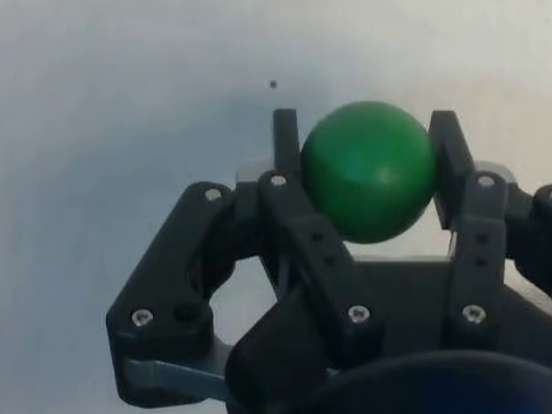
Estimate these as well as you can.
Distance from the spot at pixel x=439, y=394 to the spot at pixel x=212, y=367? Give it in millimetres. Close to 52mm.
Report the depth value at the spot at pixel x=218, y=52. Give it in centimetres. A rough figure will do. 30cm, roughly.
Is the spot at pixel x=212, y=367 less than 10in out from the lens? yes
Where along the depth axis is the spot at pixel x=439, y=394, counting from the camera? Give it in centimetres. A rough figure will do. Looks like 11cm.
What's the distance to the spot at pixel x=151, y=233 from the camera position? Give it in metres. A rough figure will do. It's 0.35m away.
